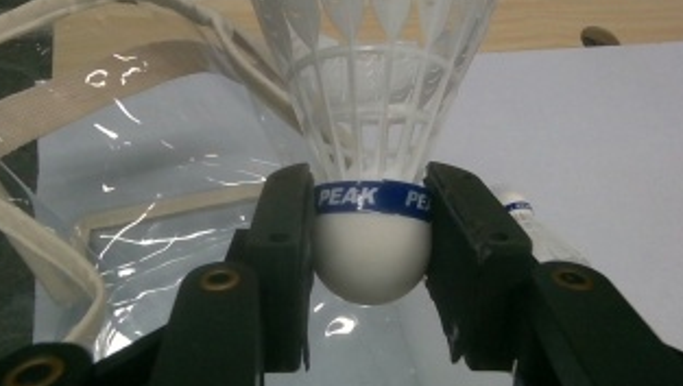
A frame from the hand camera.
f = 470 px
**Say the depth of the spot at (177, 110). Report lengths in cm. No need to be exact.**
35 cm

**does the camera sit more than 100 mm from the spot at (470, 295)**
no

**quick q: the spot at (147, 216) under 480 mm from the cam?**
yes

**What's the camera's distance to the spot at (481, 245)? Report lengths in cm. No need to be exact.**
7 cm

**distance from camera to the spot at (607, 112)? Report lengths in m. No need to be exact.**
0.45 m

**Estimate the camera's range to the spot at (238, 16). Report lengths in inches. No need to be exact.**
17 in

